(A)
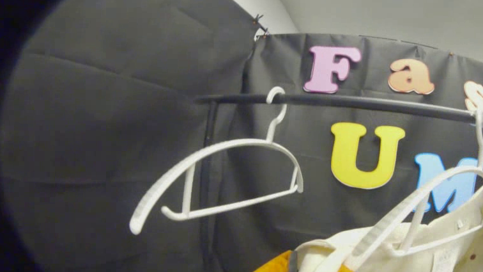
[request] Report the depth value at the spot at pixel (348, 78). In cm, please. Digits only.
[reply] 91.4
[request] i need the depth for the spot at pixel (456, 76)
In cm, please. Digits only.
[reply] 53.4
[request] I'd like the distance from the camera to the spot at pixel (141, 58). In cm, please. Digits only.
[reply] 72.0
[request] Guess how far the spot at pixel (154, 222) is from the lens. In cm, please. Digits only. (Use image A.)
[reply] 76.0
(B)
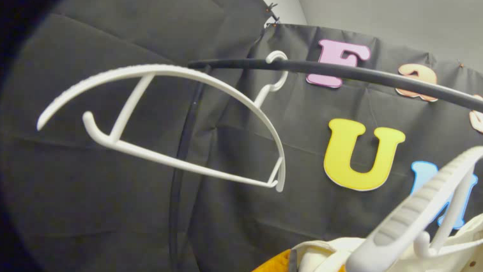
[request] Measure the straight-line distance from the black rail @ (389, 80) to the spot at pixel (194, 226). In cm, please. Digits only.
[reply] 106.0
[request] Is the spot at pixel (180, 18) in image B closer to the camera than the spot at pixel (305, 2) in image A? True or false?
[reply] true
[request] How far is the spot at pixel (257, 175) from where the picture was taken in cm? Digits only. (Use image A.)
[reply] 94.8
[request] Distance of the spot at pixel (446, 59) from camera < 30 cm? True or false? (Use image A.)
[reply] false
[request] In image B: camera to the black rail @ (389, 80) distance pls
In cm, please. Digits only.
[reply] 18.0
